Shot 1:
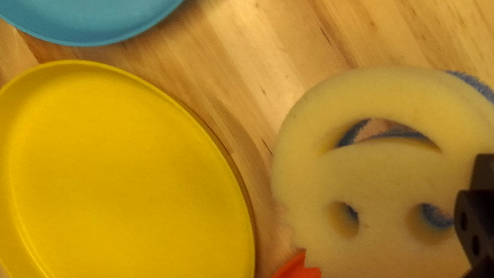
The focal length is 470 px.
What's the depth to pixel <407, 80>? Roughly 15.1 centimeters.
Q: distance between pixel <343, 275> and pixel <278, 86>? Best guess: 15.0 centimeters.
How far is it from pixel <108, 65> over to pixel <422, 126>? Best guess: 23.2 centimeters.
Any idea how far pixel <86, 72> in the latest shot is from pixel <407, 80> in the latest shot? I'd say 26.4 centimeters.
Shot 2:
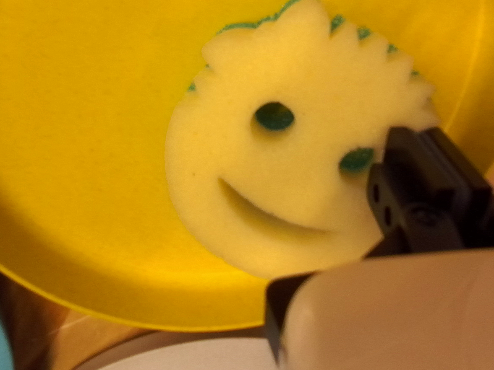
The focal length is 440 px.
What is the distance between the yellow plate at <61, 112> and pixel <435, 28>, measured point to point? 16.1 centimeters
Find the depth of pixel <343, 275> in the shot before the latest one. Looks like 18.4 centimeters.
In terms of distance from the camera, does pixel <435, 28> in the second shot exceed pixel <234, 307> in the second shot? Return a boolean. false
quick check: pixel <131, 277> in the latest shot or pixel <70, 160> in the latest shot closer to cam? It's pixel <70, 160> in the latest shot.
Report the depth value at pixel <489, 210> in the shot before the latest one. Roughly 12.3 centimeters from the viewpoint.
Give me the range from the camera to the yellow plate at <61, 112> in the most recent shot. The camera is 17.9 centimeters from the yellow plate at <61, 112> in the most recent shot.
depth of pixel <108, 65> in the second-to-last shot Close to 32.5 centimeters.
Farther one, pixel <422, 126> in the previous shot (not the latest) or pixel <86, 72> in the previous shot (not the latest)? That's pixel <86, 72> in the previous shot (not the latest).
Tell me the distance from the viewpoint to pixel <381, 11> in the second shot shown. Looks like 18.3 centimeters.
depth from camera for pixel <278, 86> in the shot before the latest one It's about 30.4 centimeters away.
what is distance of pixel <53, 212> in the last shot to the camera About 20.1 centimeters from the camera.
